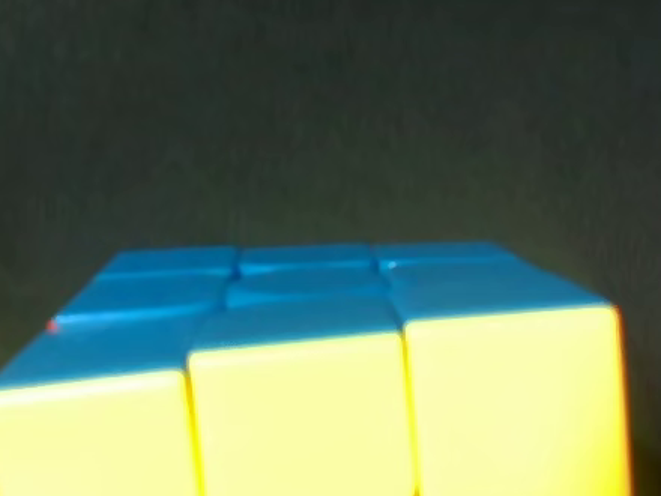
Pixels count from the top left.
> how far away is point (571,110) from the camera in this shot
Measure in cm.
Depth: 22.9 cm.
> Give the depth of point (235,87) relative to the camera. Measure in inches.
It's 8.6 in away.
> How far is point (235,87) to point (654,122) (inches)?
It's about 4.1 in.
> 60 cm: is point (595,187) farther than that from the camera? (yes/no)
No
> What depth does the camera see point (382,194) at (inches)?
Roughly 8.8 in.
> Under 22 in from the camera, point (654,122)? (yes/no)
Yes
